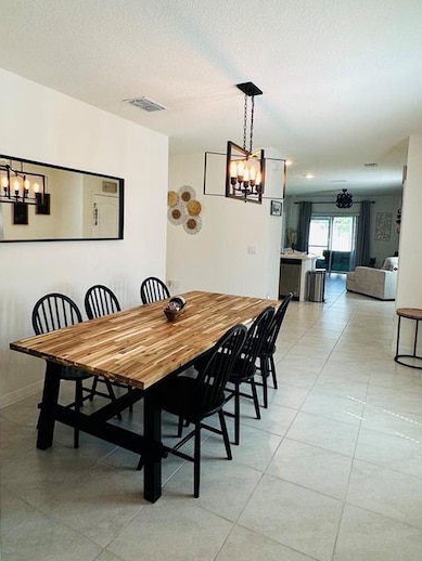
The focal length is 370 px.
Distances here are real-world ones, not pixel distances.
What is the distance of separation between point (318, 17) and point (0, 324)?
2.99 metres

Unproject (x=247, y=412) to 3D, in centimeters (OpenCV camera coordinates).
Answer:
(29, 107, 315)

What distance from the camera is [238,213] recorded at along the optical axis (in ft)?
18.9

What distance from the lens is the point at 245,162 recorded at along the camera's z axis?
295 cm

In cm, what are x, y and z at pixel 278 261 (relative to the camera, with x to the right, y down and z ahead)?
(115, -37, 661)

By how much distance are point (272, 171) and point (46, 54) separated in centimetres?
395

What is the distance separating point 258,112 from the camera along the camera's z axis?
3705mm

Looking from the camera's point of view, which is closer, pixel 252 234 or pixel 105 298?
pixel 105 298

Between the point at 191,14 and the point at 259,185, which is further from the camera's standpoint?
the point at 259,185

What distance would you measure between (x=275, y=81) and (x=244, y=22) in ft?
3.08

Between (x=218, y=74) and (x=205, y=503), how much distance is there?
9.42 feet

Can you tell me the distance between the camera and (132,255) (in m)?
4.29

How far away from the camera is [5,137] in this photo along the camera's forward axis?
271cm

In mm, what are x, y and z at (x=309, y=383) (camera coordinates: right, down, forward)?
(941, 986, 3757)

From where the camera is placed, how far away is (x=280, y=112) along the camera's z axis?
3702 millimetres

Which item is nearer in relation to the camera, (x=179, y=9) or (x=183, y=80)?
(x=179, y=9)

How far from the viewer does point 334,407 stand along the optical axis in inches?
129

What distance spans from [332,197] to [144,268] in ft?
28.1

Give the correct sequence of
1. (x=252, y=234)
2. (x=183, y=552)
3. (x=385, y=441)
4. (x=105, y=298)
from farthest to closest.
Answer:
1. (x=252, y=234)
2. (x=105, y=298)
3. (x=385, y=441)
4. (x=183, y=552)

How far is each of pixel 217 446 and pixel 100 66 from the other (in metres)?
2.86

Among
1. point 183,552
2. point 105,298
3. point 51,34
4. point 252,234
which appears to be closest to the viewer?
point 183,552

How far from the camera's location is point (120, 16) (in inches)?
77.7

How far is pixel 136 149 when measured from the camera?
4.16m
